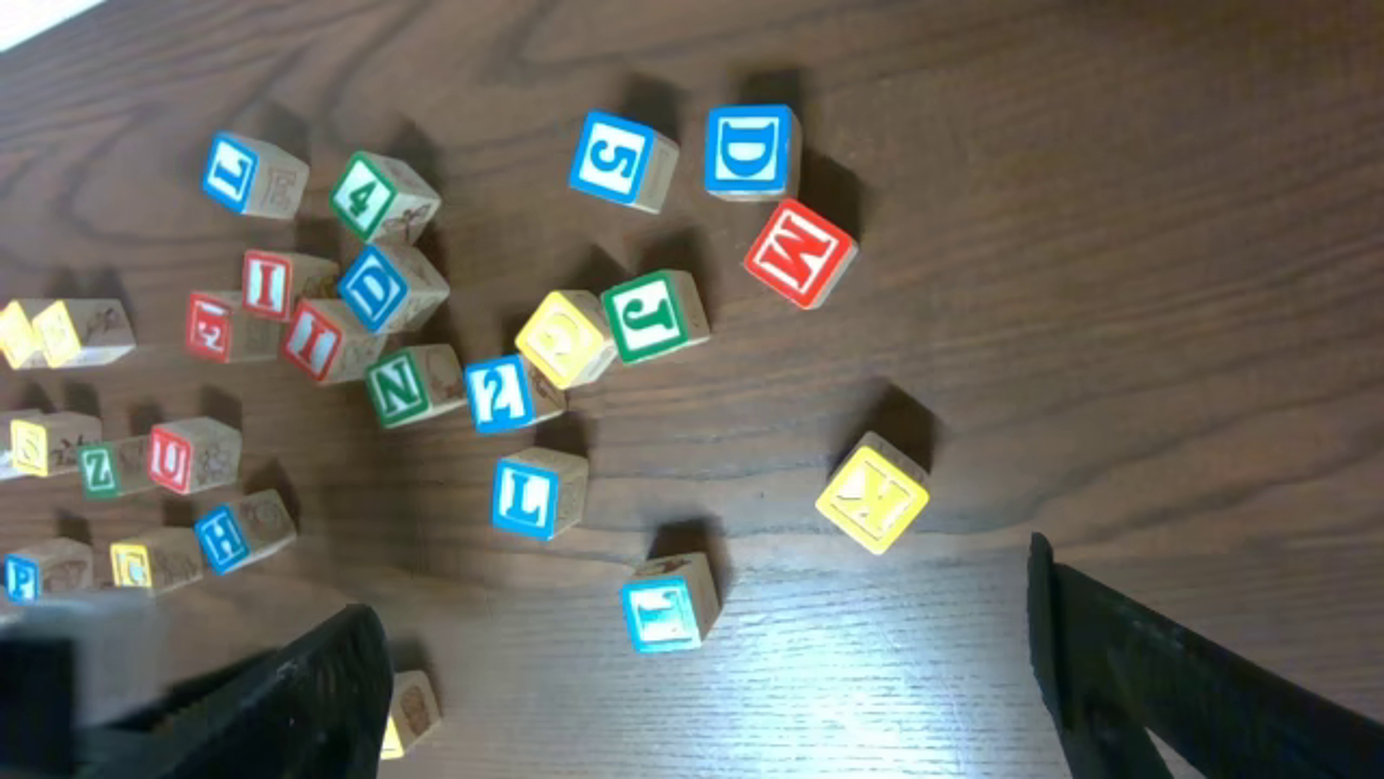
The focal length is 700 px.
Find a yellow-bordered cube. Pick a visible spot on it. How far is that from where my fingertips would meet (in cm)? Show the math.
Where the fingertips would meet: pixel (683, 644), depth: about 9.5 cm
Yellow-bordered cube: pixel (565, 342), depth: about 28.6 cm
Forward = object depth - fingertip depth = 28.6 - 9.5 = 19.1 cm
Right of the fingertips: about -4.9 cm
Down from the fingertips: about -5.2 cm
Straight-line distance = sqrt(forward^2 + right^2 + down^2) = sqrt(19.1^2 + (-4.9)^2 + (-5.2)^2) = 20.4 cm
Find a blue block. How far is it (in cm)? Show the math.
Location: (232, 161)
Edge pixels: (222, 202), (239, 141)
Span in the image = sqrt((239 - 222)^2 + (202 - 141)^2) = 63 px
True span: about 3.0 cm
Distance = focal length * true span / span in the image = 700 * 3.0 / 63 = 33.3 cm
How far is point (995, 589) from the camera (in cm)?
27.3
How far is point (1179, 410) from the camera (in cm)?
24.7
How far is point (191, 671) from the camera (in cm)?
42.8
